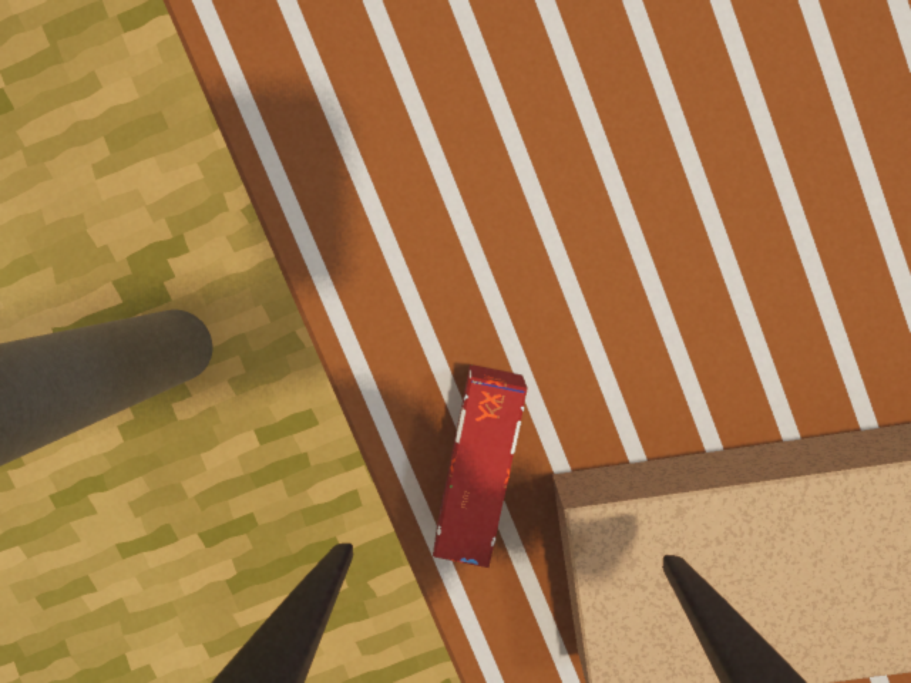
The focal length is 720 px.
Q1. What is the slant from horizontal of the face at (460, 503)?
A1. 0°

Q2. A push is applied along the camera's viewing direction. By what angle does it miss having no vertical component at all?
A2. 82°

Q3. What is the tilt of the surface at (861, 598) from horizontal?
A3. 0°

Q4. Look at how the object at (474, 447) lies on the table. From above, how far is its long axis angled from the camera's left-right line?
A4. 79°

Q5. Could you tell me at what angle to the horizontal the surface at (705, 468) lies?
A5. 90°

